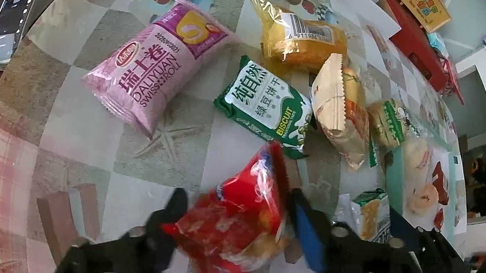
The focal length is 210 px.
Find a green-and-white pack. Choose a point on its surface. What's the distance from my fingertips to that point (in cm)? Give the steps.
Where the fingertips would meet: at (235, 193), depth ≈ 13.1 cm
Green-and-white pack: at (262, 102), depth ≈ 13.6 cm
Ahead = object depth - fingertip depth = 13.6 - 13.1 = 0.5 cm
Right of the fingertips ≈ 1.8 cm
Down from the fingertips ≈ -6.0 cm
Total distance = √(ahead² + right² + down²) = √(0.5² + 1.8² + (-6.0)²) = 6.3 cm
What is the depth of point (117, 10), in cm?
13.8
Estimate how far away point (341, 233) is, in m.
0.07
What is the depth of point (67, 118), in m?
0.11
